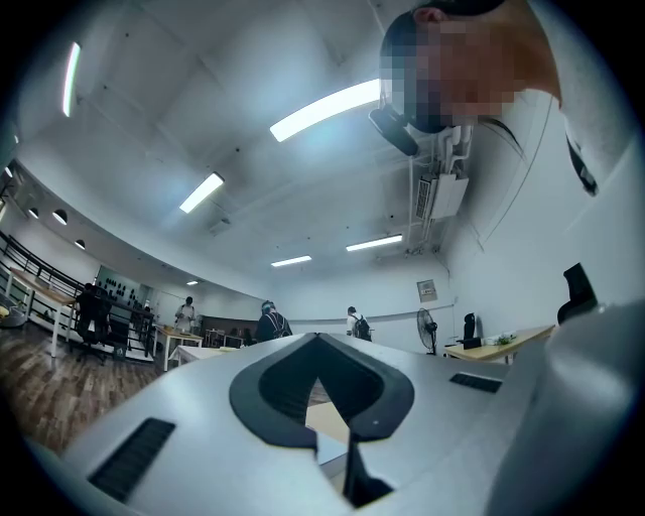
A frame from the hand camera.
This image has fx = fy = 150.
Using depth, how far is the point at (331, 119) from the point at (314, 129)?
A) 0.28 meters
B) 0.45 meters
A) 0.28 meters

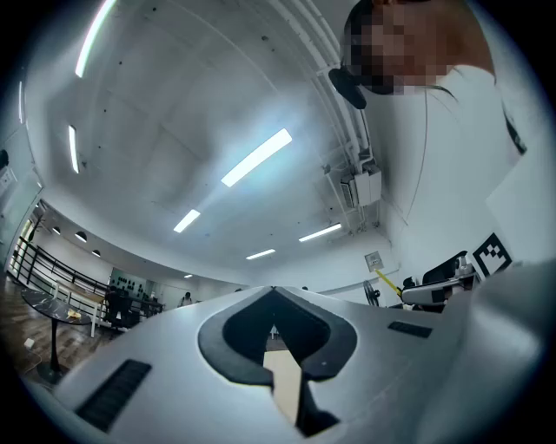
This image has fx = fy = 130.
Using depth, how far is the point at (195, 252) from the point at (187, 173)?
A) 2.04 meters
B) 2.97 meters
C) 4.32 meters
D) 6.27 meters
B) 2.97 meters

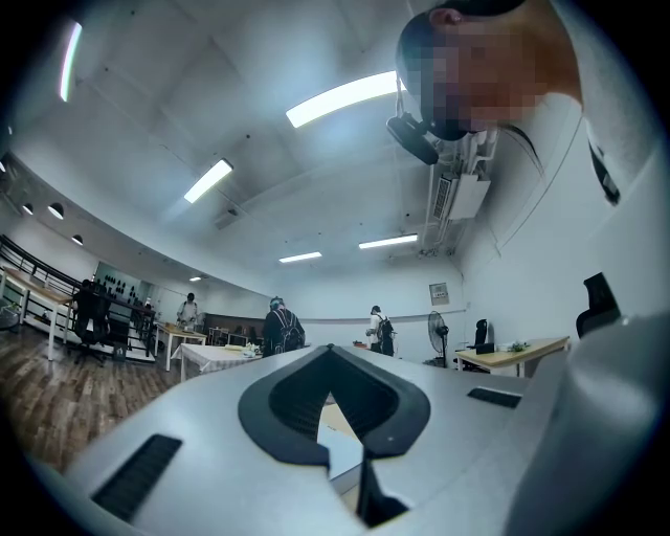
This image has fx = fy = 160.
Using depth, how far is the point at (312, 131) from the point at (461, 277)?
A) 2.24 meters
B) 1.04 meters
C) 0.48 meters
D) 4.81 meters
D) 4.81 meters

